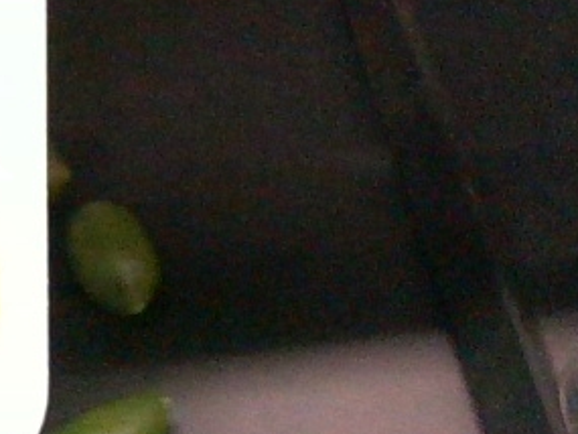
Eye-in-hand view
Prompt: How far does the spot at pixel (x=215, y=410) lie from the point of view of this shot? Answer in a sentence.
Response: The range from the camera to the spot at pixel (x=215, y=410) is 0.489 m.

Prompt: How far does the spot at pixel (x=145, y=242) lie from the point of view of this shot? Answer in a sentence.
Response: The range from the camera to the spot at pixel (x=145, y=242) is 0.484 m.

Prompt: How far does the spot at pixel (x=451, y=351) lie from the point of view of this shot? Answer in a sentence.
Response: The range from the camera to the spot at pixel (x=451, y=351) is 0.530 m.

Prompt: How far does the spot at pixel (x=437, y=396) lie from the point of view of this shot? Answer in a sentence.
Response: The range from the camera to the spot at pixel (x=437, y=396) is 0.512 m.

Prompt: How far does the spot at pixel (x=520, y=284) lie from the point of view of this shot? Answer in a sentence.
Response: The range from the camera to the spot at pixel (x=520, y=284) is 0.536 m.

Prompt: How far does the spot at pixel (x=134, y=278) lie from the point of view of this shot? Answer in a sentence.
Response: The range from the camera to the spot at pixel (x=134, y=278) is 0.462 m.

